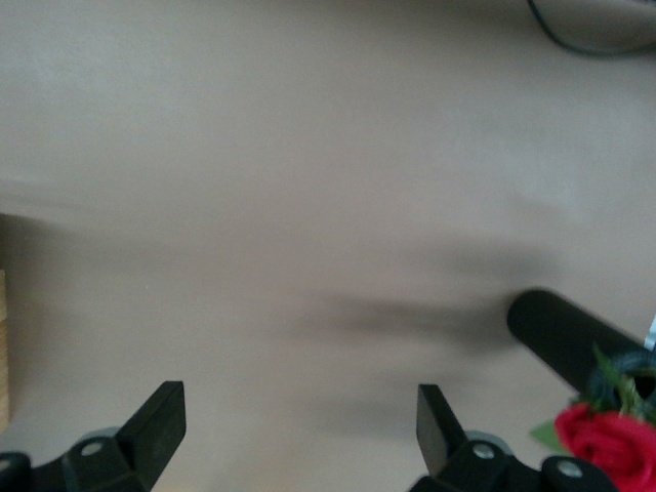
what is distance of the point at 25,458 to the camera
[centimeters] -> ~11.2 cm.
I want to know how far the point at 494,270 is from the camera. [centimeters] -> ~63.9 cm.
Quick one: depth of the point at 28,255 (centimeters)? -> ~56.7 cm.
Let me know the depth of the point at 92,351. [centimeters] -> ~61.1 cm.
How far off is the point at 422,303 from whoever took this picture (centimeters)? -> ~64.2 cm.
